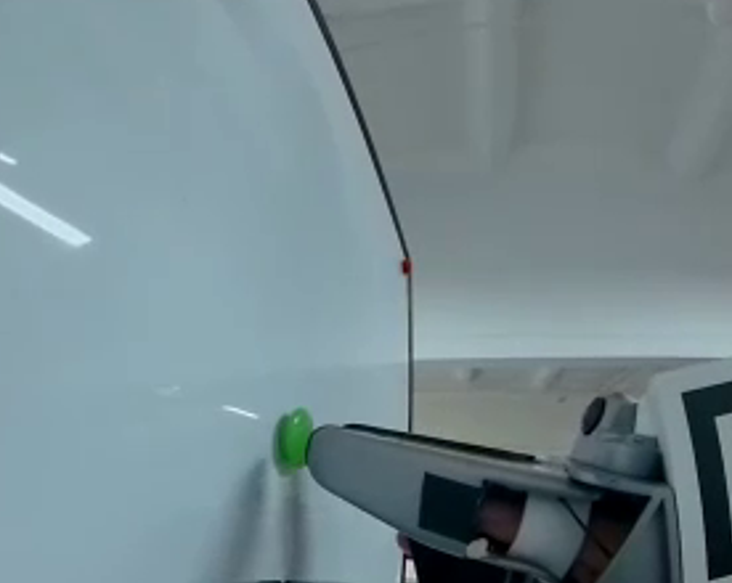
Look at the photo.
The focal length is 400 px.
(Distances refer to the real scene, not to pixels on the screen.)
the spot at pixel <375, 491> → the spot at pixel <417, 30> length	7.5 ft
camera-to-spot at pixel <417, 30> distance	6.4 ft
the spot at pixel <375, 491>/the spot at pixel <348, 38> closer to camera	the spot at pixel <375, 491>
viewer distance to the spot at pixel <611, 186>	9.1 ft
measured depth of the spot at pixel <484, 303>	8.5 ft
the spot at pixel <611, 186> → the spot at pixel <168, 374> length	10.9 ft
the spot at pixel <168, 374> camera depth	0.3 ft
